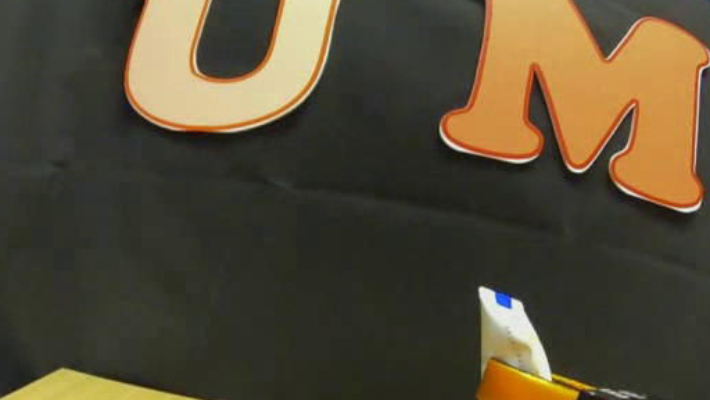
How much distance separates the camera from the point at (175,304), in cm? Say it as you would aloud.
Fifty-two centimetres

Could you estimate how far the point at (620,135) is from the camera, in cm? Say it as you would aloud.
Fifty-three centimetres

How far back from the lens is the point at (304,193), in cm? Say it as you would aloud.
Fifty-three centimetres

Give the depth of the point at (279,361) relative to the camera. (in cm) Say it as you would aloud.
Fifty-two centimetres

Report the depth value at the point at (565,290). (in cm) Say it as you would aloud.
Fifty-three centimetres

Quick one: depth of the point at (429,110), in cm? Say it as you would aloud.
Fifty-three centimetres

